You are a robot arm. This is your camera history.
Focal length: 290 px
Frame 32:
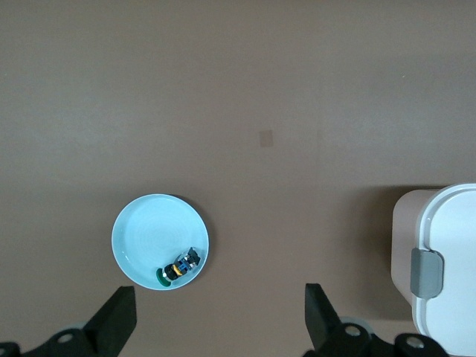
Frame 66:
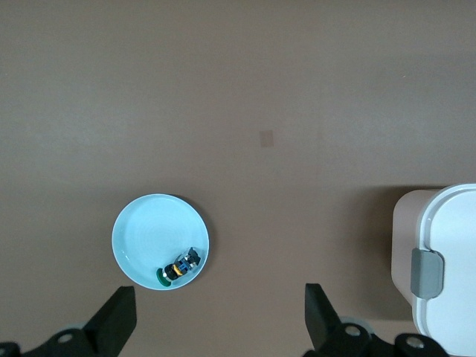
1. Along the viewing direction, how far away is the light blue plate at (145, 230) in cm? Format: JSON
{"answer_cm": 55.2}
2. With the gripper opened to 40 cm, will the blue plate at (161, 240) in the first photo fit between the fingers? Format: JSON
{"answer": true}
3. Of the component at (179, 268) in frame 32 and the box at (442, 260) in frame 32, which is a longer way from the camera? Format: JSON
{"answer": "component"}
